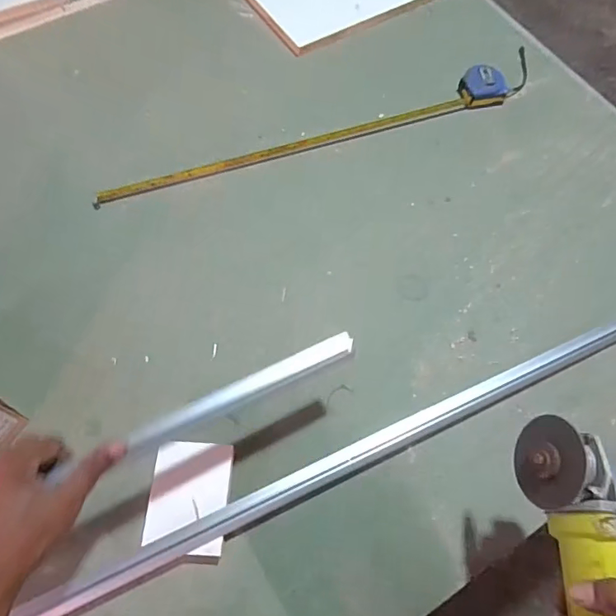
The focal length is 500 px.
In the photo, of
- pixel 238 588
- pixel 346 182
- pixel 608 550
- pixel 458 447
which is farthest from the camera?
pixel 346 182

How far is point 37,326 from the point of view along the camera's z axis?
611 mm

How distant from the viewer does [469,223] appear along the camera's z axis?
711 millimetres

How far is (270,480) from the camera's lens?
1.785 feet

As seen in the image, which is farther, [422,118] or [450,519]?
[422,118]

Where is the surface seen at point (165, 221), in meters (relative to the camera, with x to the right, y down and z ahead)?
(-0.198, -0.120, 0.689)

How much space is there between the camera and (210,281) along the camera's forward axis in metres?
0.65

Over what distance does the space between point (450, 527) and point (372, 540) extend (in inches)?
3.36

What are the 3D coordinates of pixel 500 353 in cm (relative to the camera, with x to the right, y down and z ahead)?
(24.3, 5.7, 62.4)

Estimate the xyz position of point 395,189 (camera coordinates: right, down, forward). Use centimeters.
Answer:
(12.7, -17.3, 72.1)

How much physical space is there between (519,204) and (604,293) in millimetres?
172

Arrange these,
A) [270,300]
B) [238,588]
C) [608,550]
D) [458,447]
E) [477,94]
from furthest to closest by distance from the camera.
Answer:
[477,94]
[270,300]
[458,447]
[238,588]
[608,550]

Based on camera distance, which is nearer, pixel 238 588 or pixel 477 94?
pixel 238 588

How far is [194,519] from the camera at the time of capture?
51.2 cm

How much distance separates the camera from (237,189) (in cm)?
71.4

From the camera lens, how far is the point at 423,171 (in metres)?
0.74

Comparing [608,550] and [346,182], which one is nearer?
[608,550]

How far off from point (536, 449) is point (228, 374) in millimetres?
348

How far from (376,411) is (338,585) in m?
0.19

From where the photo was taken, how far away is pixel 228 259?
671mm

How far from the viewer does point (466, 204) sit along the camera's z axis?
724mm

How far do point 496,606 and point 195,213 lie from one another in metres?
1.17

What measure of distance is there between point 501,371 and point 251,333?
1.028ft
